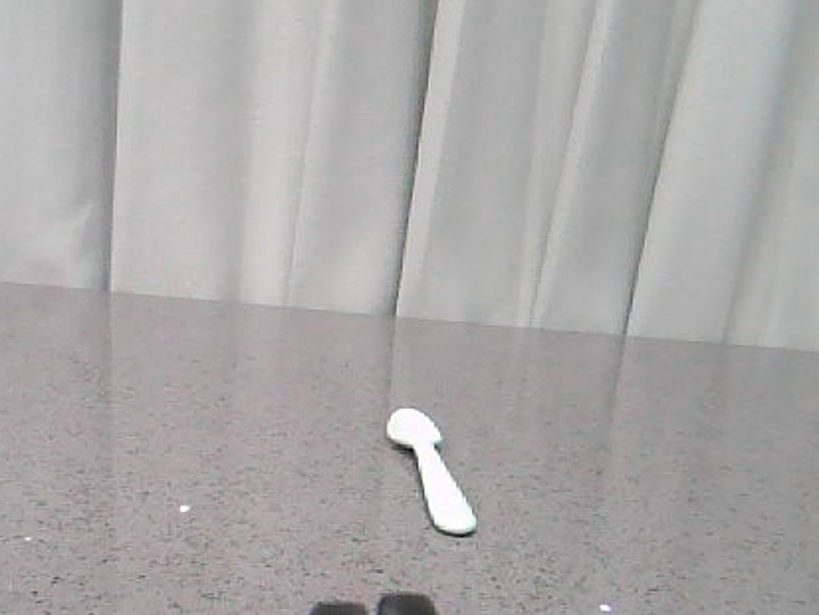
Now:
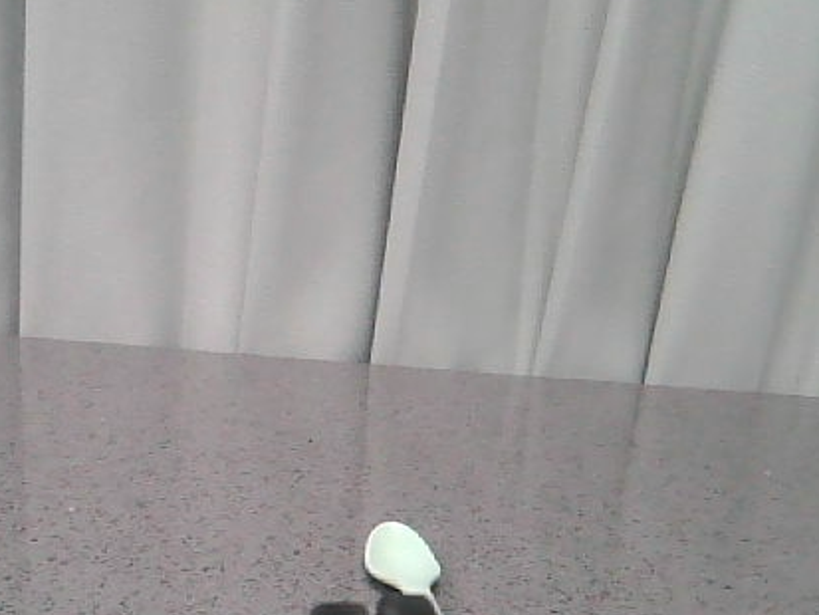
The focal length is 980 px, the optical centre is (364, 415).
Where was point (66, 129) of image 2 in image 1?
[151, 123]
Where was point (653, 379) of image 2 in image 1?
[633, 331]
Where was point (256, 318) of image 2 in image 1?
[302, 278]
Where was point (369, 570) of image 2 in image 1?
[391, 439]
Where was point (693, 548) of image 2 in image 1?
[637, 439]
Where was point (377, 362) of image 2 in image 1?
[401, 314]
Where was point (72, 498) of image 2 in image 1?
[171, 396]
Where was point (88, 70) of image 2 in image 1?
[169, 74]
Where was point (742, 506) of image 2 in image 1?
[684, 416]
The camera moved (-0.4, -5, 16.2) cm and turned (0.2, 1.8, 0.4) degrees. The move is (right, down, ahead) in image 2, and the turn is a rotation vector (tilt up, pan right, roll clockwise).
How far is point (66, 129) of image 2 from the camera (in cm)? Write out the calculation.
Same point in image 1: (151, 123)
Lens distortion: small
With the camera's turn undone = (151, 123) rotated by (-0.2, -1.8, -0.4) degrees = (117, 126)
Shift in x = 117 - 66 = 51 px
Pixels from centre = 117 - 364 = -247 px
Depth = (focal length * move right - pixels from centre * move ahead) / shift = (980 * (-0.4) - (-247) * 16.2) / 51 = (-392 - (-4001.4)) / 51 = 3609.4 / 51 = 70.8 cm
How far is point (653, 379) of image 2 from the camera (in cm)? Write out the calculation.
Same point in image 1: (633, 331)
Lens distortion: small
With the camera's turn undone = (633, 331) rotated by (-0.2, -1.8, -0.4) degrees = (600, 333)
Shift in x = 600 - 653 = -53 px
Pixels from centre = 600 - 364 = 236 px
Depth = (focal length * move right - pixels from centre * move ahead) / shift = (980 * (-0.4) - 236 * 16.2) / (-53) = (-392 - 3823.2) / (-53) = -4215.2 / (-53) = 79.5 cm
